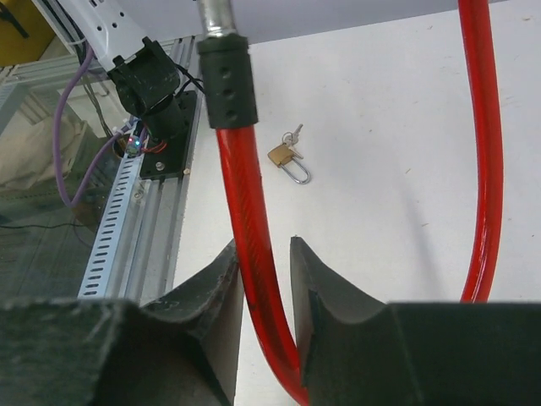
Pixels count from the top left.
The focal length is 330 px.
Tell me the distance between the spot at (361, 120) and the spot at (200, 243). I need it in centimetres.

About 29.6 cm.

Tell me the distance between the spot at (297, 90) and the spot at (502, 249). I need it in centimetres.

About 38.2 cm.

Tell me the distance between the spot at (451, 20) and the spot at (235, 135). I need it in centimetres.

About 68.8 cm.

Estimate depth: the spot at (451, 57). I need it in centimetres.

About 54.4 cm.

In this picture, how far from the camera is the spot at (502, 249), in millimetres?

About 353 mm.

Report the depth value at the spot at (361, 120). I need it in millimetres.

About 496 mm.

